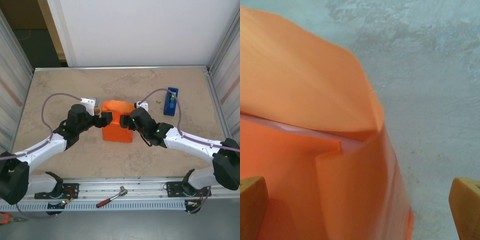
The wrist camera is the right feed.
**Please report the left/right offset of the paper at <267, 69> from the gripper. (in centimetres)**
Left 5.0 centimetres

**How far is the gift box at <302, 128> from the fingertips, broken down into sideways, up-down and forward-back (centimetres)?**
Left 3.0 centimetres; up 1.3 centimetres; forward 2.8 centimetres

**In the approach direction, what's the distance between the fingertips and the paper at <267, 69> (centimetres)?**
4.3 centimetres

